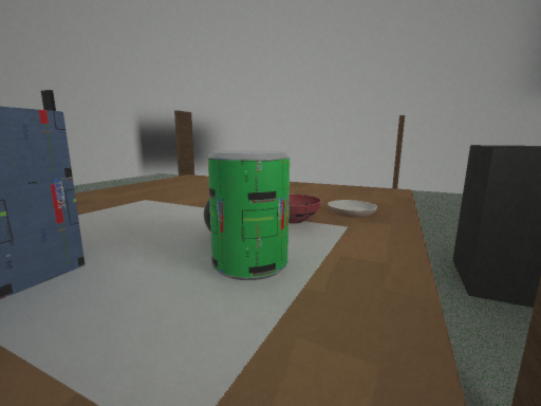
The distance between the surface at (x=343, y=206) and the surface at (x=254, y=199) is 32.1 cm.
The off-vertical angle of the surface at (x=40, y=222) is 0 degrees.
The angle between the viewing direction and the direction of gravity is 77 degrees.
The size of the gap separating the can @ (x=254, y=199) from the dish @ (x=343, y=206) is 18.6 cm.
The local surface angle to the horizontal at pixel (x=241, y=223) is 90 degrees.
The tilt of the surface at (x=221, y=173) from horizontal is 90 degrees.
